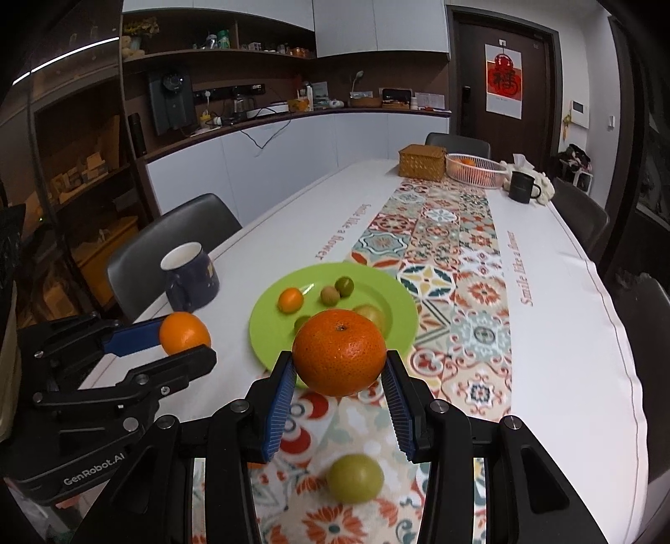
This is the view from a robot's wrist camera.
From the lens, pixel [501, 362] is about 26.8 centimetres away.
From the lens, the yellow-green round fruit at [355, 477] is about 15.9 centimetres away.
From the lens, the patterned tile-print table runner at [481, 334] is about 30.3 centimetres away.
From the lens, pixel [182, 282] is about 34.1 centimetres away.
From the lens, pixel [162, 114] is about 85.0 centimetres away.
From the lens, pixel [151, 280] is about 43.1 centimetres away.
